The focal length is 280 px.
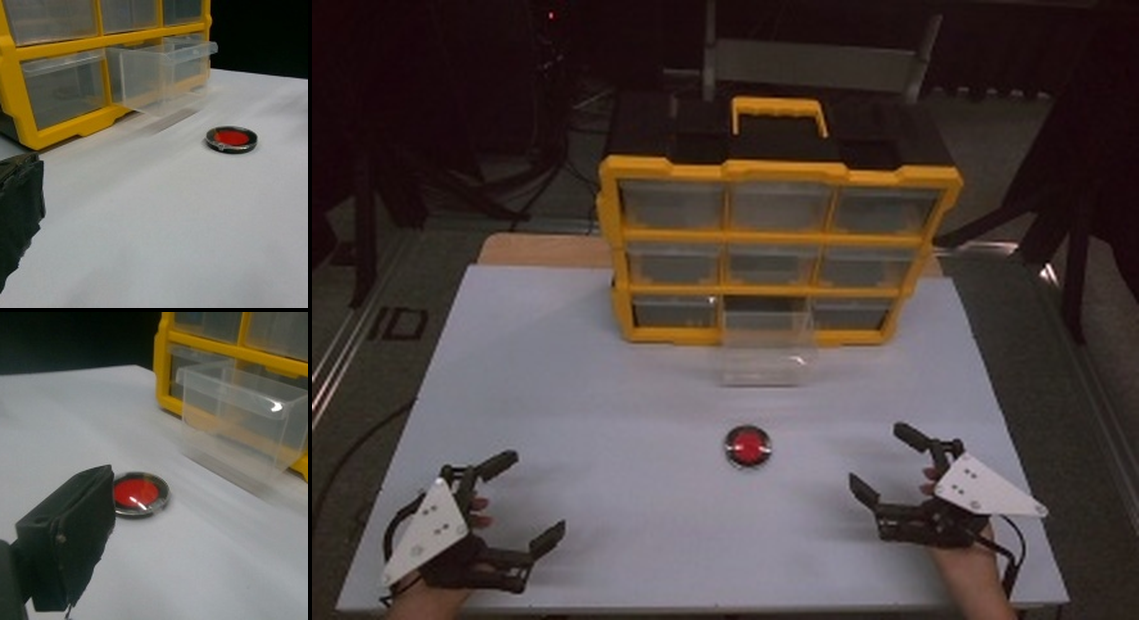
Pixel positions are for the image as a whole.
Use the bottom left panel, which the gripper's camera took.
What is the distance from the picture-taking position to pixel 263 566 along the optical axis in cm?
19.6

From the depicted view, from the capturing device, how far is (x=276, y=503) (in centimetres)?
25.8

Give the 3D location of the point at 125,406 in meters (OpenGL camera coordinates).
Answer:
(-0.045, 0.097, -0.467)

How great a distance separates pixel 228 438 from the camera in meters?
0.258

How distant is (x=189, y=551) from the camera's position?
0.687 ft

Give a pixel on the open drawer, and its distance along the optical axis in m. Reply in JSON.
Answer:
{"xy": [248, 428], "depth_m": 0.237}

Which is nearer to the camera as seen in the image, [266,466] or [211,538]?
[211,538]

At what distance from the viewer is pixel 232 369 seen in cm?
30.3

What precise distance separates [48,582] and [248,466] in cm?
22.3

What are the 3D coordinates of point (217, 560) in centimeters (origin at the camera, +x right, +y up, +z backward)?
(4.7, -7.0, -20.1)

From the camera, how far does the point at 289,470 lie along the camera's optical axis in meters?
0.310

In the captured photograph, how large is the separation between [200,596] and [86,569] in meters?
0.126

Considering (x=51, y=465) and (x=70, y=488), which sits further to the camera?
(x=51, y=465)

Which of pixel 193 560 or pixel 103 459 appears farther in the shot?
pixel 103 459

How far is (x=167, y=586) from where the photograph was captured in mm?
184

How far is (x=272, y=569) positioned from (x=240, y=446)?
111 mm

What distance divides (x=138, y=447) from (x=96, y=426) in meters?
0.079

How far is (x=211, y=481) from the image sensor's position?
0.948 feet

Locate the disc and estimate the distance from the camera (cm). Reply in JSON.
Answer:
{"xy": [140, 492], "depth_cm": 25.8}
